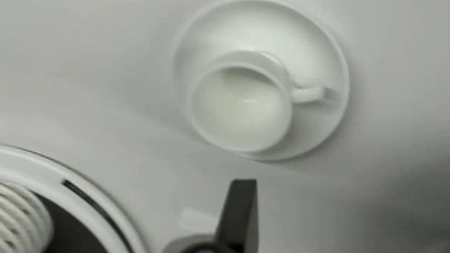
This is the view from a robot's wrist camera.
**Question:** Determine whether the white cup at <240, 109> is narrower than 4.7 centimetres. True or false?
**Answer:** False

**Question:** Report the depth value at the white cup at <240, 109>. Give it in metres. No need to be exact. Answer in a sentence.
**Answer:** The camera is separated from the white cup at <240, 109> by 0.37 metres.

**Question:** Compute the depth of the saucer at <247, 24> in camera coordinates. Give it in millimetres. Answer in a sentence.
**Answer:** The saucer at <247, 24> lies at roughly 372 millimetres from the camera.

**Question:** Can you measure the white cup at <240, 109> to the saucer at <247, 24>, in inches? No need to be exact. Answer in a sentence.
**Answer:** The actual distance between the white cup at <240, 109> and the saucer at <247, 24> is close to 2 inches.

